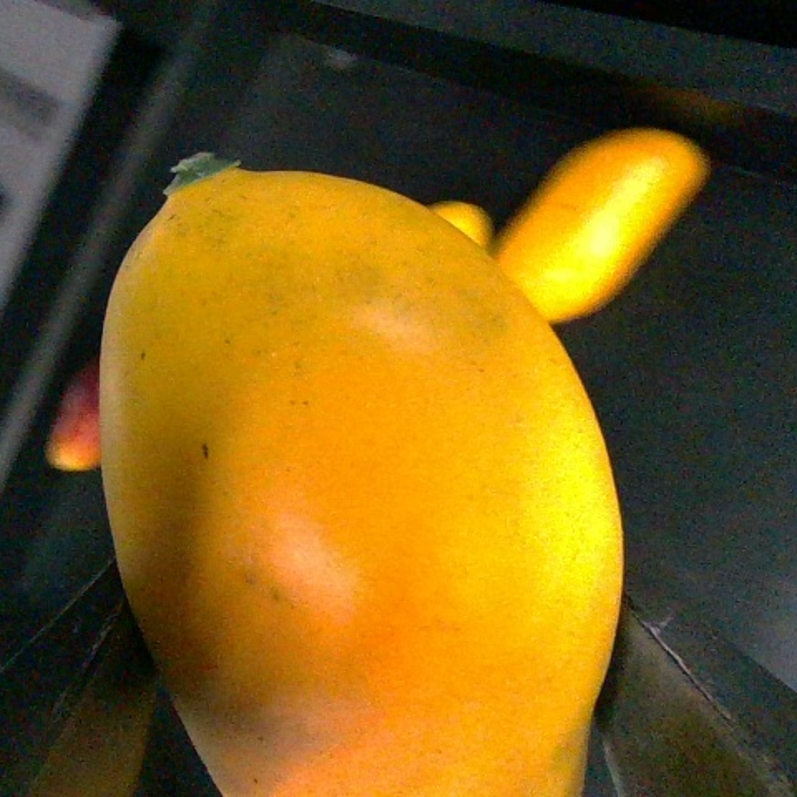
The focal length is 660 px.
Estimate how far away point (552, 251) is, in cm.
35.5
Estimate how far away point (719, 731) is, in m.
0.066
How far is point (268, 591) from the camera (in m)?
0.067
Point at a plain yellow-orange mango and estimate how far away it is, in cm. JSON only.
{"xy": [364, 500], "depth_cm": 6.7}
